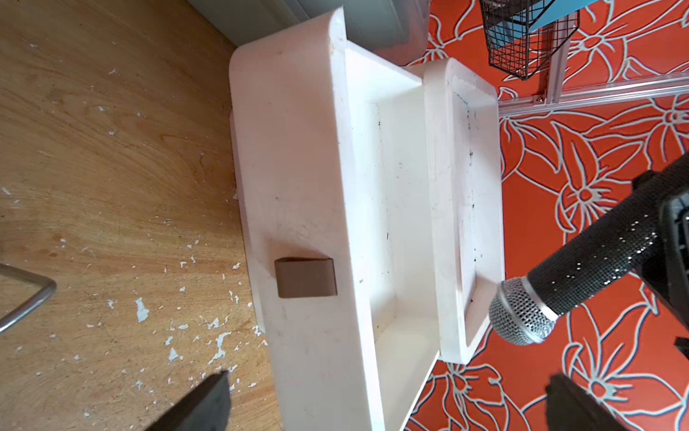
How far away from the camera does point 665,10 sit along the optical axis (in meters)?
0.48

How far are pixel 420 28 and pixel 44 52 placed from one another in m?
0.31

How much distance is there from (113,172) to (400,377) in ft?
0.93

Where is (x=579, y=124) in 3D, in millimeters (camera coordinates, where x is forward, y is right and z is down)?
(724, 599, -217)

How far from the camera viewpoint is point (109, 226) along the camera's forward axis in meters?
0.28

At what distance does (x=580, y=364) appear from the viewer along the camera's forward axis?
0.65 metres

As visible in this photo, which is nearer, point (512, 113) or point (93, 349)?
point (93, 349)

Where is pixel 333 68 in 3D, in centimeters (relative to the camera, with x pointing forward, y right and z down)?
(15.9, -0.4, -6.9)

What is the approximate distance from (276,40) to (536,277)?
237mm

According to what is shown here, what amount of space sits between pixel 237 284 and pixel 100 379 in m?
0.14

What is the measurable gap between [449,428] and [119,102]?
2.913 feet

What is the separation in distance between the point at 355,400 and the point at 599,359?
73.5 cm

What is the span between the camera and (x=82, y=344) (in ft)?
0.86

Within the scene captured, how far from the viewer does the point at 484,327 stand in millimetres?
339

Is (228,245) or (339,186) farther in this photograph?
(228,245)

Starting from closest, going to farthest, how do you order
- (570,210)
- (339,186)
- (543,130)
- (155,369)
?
(339,186)
(155,369)
(570,210)
(543,130)

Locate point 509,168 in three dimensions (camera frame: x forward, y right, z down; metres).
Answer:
(0.797, 0.448, -0.118)

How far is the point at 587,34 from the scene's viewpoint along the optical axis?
562 millimetres

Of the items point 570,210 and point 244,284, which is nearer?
point 244,284

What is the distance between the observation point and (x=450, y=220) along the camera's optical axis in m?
0.27

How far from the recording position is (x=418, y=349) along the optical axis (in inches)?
11.50

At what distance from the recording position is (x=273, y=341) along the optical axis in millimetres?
216

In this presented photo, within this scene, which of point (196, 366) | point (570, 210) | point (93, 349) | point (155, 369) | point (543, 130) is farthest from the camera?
point (543, 130)
